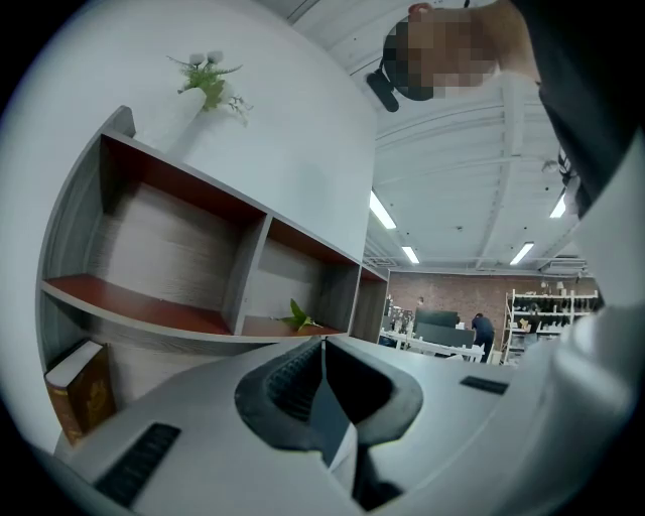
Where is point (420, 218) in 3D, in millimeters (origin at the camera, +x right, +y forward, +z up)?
(1956, 2611, 833)

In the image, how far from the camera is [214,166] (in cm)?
28.5

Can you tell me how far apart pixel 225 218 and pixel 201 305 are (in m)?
0.199

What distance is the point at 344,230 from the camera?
642mm

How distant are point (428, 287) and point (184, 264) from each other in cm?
557.1

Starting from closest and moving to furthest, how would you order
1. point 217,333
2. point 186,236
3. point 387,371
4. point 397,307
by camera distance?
point 387,371, point 217,333, point 186,236, point 397,307

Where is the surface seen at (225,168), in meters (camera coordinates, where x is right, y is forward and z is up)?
(-0.236, 0.305, 0.227)

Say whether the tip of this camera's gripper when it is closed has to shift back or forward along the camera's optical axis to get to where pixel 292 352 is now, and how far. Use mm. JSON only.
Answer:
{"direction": "back", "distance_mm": 28}

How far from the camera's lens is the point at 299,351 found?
85 millimetres

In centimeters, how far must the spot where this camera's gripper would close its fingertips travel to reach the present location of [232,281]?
24.9

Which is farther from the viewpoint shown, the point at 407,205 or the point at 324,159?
the point at 407,205

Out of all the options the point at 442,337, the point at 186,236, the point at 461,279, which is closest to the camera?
the point at 186,236

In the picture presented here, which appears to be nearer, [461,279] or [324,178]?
[324,178]

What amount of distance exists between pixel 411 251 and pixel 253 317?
12.407 feet

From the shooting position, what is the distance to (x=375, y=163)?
71.18 inches

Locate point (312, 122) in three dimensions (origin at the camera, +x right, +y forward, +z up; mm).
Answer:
(-34, 504, 578)

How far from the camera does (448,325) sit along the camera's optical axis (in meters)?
1.631

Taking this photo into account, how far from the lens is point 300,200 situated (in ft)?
1.558

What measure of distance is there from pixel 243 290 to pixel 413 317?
2.749 metres

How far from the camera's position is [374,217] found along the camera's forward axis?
303.6cm

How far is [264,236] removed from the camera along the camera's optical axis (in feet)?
0.795

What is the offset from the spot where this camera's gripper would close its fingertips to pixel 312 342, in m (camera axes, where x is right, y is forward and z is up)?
(-0.014, -0.012, -0.003)

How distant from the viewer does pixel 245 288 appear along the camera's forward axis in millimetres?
220

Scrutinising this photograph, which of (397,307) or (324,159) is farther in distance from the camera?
(397,307)

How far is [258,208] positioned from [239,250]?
0.113 meters

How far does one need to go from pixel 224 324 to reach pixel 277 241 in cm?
24.1

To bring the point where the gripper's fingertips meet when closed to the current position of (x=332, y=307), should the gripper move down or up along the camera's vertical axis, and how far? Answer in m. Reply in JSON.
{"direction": "down", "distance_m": 0.099}
